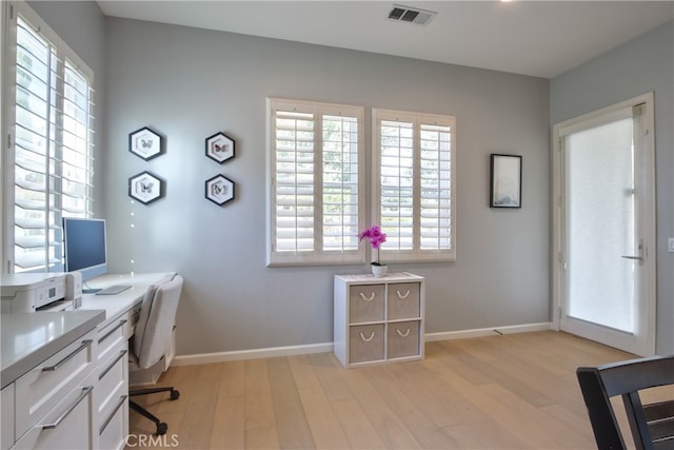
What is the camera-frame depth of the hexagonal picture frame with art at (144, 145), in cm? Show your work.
Edge pixels: (128, 143), (164, 143)
Physical span parallel to the image plane ≈ 30.3 cm
Span in the image = 164 - 128 = 36 px
Focal length ≈ 320 px
Distance = focal length · physical span / span in the image = 320 · 30.3 / 36 = 269.3 cm
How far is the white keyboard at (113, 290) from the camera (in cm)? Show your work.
Edge pixels: (95, 293), (131, 287)
Physical span parallel to the image plane ≈ 22.6 cm
Span in the image = √((131 - 95)² + (293 - 287)²) = 36 px
Distance = focal length · physical span / span in the image = 320 · 22.6 / 36 = 200.9 cm
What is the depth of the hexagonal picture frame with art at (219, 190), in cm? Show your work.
Edge pixels: (219, 174), (219, 206)
Physical span parallel to the image plane ≈ 28.0 cm
Span in the image = 206 - 174 = 32 px
Distance = focal length · physical span / span in the image = 320 · 28.0 / 32 = 280.0 cm
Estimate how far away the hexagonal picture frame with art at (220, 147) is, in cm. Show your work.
Edge pixels: (220, 131), (220, 163)
Physical span parallel to the image plane ≈ 28.0 cm
Span in the image = 163 - 131 = 32 px
Distance = focal length · physical span / span in the image = 320 · 28.0 / 32 = 280.0 cm
